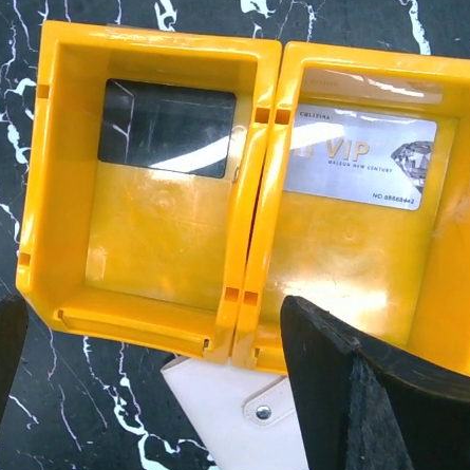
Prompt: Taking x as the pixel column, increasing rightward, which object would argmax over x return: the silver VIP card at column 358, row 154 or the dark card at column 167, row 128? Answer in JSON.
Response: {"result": "the silver VIP card"}

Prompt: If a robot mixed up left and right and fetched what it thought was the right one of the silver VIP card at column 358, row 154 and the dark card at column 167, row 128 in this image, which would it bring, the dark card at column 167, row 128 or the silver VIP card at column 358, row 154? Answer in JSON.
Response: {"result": "the dark card"}

